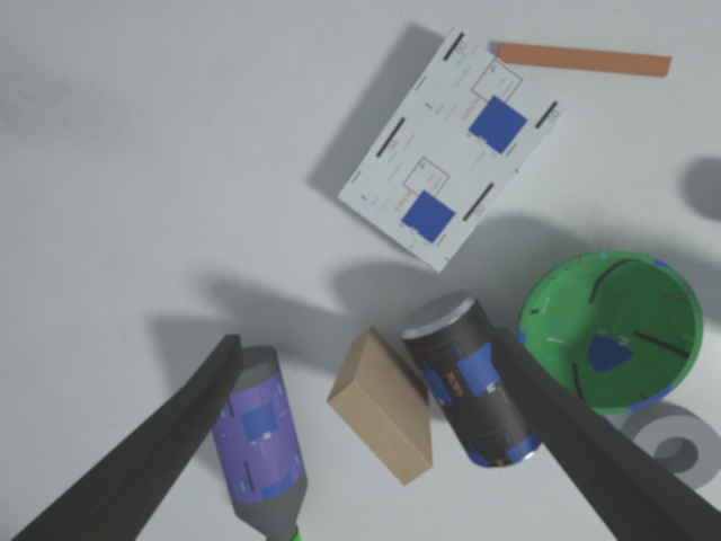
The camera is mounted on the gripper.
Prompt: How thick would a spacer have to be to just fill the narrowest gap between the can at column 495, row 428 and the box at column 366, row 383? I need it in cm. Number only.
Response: 0.7

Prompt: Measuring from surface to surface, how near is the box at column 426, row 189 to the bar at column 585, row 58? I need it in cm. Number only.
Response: 0.6

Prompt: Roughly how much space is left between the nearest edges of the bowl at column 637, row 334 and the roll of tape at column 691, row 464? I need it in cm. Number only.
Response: 4.2

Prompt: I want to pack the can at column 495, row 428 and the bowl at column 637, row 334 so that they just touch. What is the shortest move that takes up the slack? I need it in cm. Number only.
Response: 0.8

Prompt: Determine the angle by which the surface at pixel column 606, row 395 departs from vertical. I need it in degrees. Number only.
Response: 19

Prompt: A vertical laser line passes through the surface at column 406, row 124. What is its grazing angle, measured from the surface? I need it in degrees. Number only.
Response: 90

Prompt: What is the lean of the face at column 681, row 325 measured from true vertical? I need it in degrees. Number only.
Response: 17

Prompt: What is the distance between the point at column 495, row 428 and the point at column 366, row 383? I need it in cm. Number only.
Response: 10.3

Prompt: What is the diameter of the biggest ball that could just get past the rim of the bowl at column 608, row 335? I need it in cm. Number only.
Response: 10.9

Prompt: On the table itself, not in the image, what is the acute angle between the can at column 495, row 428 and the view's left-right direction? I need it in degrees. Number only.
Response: 60

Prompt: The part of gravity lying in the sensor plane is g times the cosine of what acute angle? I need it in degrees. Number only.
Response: 77

